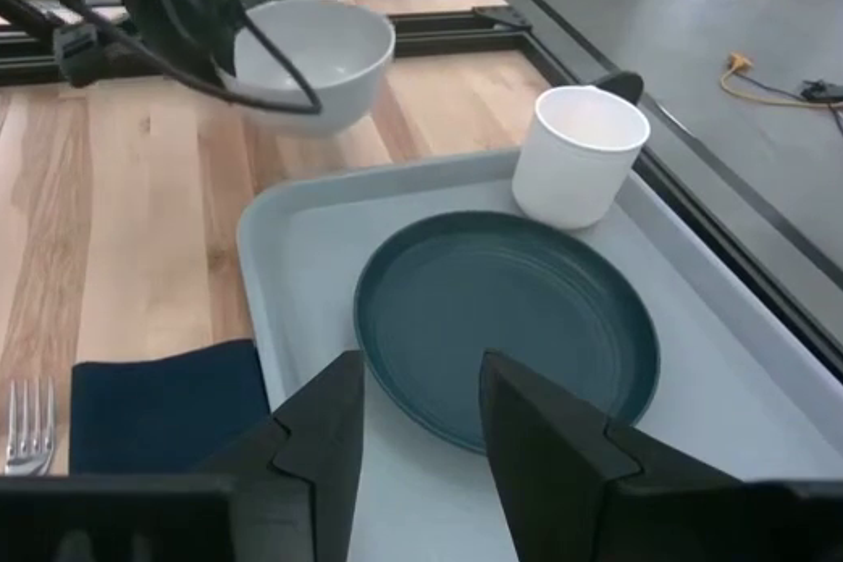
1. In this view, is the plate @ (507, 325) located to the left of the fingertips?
No.
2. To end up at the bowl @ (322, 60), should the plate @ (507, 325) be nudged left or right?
Left.
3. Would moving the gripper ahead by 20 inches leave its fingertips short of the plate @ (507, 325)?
No.
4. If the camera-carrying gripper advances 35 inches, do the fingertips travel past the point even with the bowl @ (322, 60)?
Yes.
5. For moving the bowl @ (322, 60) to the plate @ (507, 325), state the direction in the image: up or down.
Down.
